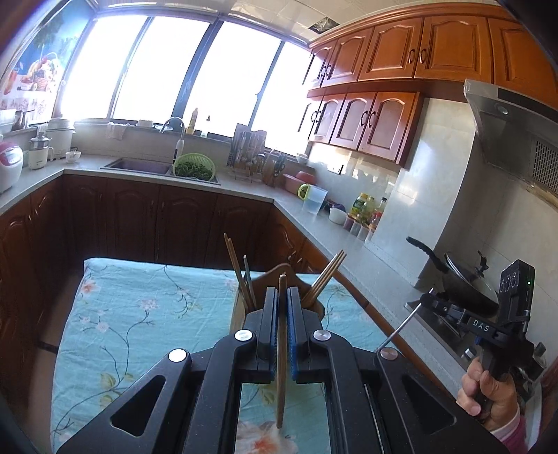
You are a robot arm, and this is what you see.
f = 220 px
camera-to-pixel <377, 107> distance - 97.7 centimetres
sensor-to-black wok at pixel <467, 279> distance - 49.2 centimetres
3D dist the floral tablecloth at pixel <139, 314> to the black wok at pixel <467, 279> - 88.1 centimetres
the green colander at pixel <193, 167> z distance from camera - 131.6 centimetres
pixel <413, 146> range from camera - 84.4 centimetres
sensor-to-floral tablecloth at pixel <139, 314> distance - 35.1 centimetres
viewer distance to pixel <106, 240> - 101.2 centimetres
